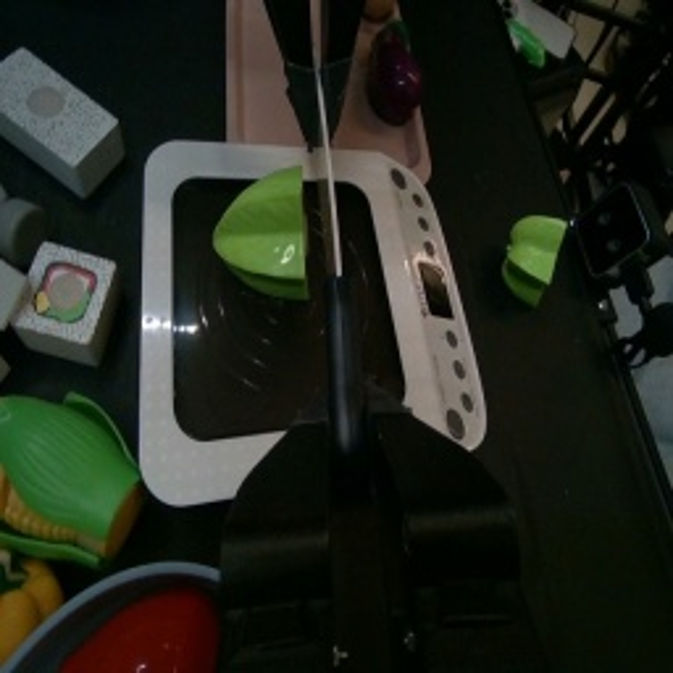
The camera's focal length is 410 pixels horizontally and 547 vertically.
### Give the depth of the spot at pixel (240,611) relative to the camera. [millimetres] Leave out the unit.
70

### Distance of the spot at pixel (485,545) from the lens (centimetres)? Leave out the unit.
7.3

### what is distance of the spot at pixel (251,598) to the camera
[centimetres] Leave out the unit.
7.0

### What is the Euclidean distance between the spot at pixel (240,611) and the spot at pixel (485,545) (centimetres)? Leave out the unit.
4.4

